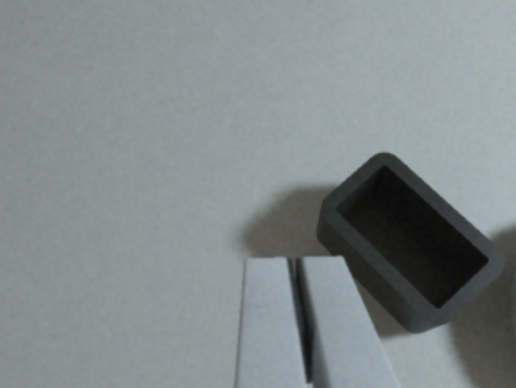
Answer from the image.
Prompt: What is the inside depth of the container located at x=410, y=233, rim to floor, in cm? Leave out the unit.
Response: 3.7

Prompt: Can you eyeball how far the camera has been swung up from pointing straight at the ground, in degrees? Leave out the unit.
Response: 22

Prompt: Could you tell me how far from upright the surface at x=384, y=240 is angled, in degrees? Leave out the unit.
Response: 90

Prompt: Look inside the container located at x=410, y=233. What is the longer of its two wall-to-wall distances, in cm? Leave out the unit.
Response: 7.3

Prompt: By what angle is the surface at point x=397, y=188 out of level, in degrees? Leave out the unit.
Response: 90

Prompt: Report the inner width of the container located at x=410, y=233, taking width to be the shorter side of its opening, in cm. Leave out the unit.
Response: 3.8

